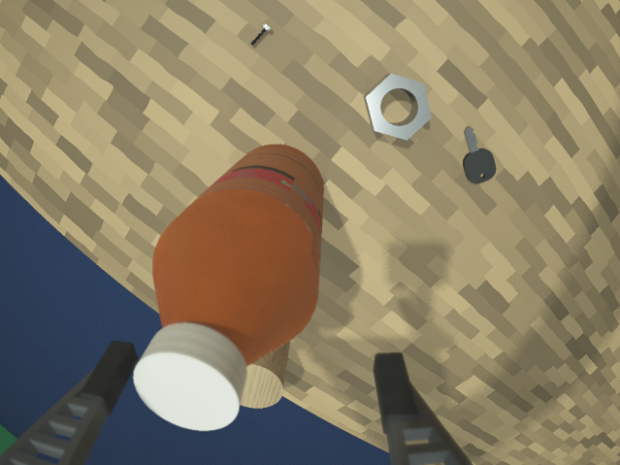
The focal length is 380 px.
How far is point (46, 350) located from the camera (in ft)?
3.993

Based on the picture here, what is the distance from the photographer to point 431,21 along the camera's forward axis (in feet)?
0.730

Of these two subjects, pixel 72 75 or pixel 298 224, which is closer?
pixel 298 224

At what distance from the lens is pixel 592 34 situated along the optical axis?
0.211 meters

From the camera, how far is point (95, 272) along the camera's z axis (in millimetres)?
1059

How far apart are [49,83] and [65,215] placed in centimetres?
11.4

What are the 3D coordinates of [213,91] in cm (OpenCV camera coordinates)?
(-6.7, -9.8, 24.9)

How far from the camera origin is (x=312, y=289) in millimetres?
142

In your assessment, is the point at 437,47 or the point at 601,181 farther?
the point at 601,181

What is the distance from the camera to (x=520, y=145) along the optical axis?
25.0 cm

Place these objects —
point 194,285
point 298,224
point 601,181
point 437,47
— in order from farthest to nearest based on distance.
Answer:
point 601,181
point 437,47
point 298,224
point 194,285

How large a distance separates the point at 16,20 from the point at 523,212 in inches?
18.00

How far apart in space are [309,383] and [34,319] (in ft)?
4.397

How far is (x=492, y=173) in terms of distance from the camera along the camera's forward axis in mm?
256

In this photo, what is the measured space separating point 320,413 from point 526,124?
324 mm

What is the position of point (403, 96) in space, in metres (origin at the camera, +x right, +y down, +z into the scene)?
(0.063, -0.093, 0.244)

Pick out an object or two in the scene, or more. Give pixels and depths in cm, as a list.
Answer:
- bolt (261, 33): 22.8 cm
- key (477, 160): 25.3 cm
- nut (414, 116): 23.2 cm
- bottle (232, 284): 11.4 cm

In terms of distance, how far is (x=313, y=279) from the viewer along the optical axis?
141 millimetres
